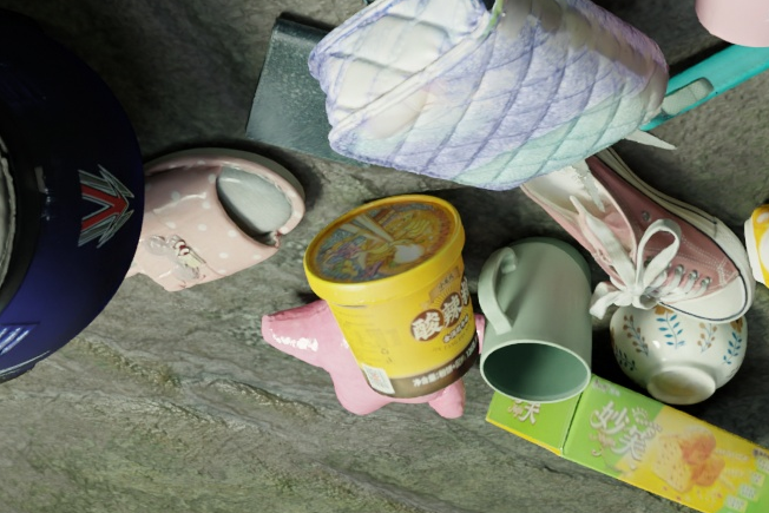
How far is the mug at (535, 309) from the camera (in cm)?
82.9
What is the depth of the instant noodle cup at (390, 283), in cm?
80.6
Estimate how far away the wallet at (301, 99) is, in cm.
75.7
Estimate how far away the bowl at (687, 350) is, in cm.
89.6
